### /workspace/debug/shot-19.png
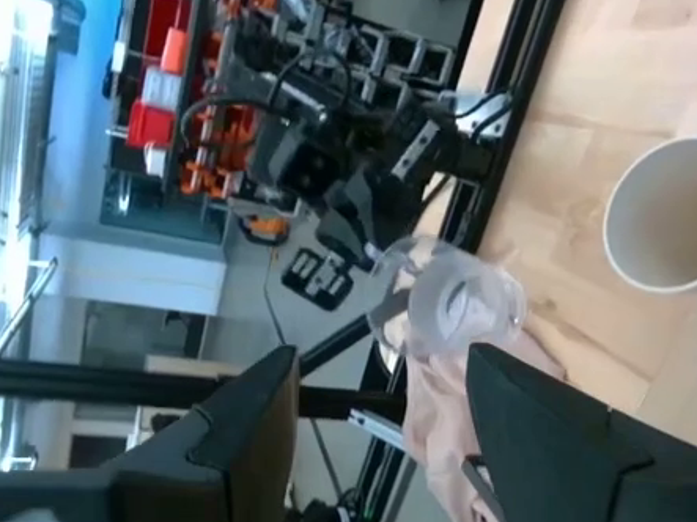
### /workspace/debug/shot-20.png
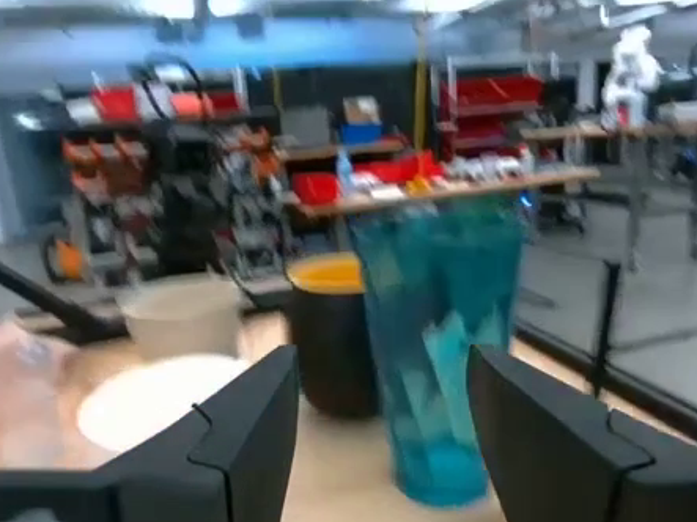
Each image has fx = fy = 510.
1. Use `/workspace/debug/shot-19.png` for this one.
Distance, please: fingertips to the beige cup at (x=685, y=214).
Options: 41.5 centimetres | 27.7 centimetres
27.7 centimetres
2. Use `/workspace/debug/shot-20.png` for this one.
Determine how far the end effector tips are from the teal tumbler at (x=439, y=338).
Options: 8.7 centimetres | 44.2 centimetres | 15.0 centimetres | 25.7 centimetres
15.0 centimetres
